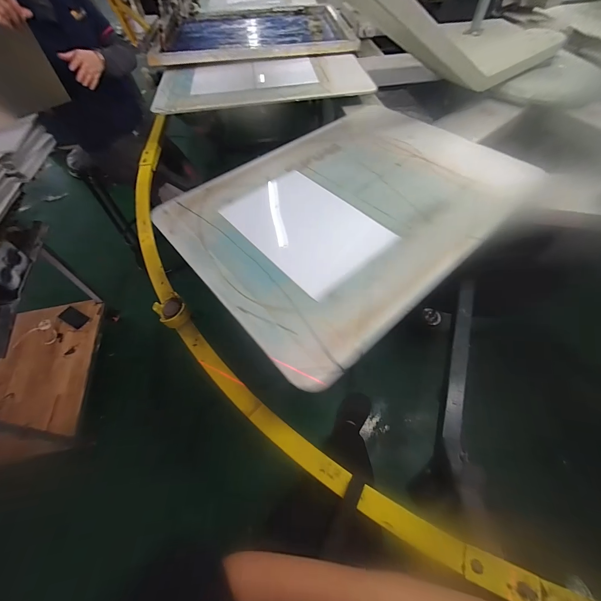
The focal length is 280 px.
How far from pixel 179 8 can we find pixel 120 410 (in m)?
1.798

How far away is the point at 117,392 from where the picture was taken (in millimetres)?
1282

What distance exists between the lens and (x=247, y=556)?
26.4cm

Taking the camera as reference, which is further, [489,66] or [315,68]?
[315,68]

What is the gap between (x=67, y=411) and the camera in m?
1.199

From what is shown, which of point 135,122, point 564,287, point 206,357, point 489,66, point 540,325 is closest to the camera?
point 206,357

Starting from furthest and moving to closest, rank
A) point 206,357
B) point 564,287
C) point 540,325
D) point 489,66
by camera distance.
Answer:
point 540,325 > point 564,287 > point 489,66 > point 206,357

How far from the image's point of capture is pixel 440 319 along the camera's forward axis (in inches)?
55.62

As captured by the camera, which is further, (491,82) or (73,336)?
(73,336)

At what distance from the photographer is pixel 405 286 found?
1.738 feet

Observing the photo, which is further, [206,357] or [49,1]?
[49,1]

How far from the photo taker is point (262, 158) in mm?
780

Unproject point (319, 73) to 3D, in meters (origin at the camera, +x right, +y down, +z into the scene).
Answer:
(0.075, -0.887, 1.084)

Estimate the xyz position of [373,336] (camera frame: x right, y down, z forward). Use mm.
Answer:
(125, 63, 476)

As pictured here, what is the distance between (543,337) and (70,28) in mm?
2260

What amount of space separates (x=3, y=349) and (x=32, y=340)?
72.6 cm

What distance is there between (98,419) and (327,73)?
1.727 meters

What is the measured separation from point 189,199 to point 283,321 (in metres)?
0.440

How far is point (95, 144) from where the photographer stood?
1070 millimetres

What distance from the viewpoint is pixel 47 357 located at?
4.225 feet

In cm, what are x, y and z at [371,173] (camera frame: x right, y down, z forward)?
(18.5, -33.2, 72.5)

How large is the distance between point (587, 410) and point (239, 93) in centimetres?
184.8

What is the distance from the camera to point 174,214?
675 millimetres
